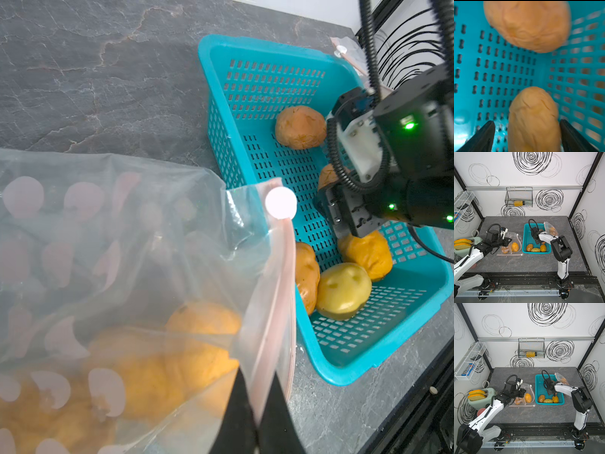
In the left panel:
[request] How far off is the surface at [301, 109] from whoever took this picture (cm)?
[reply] Estimated at 37.6 cm.
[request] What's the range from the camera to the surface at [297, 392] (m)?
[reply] Around 0.291 m.
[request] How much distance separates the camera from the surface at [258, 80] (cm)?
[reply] It's about 33.6 cm away.
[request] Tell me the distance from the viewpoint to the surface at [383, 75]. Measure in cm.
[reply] I'd say 66.3 cm.
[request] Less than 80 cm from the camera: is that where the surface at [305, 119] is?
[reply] Yes
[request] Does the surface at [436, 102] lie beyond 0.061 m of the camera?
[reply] Yes
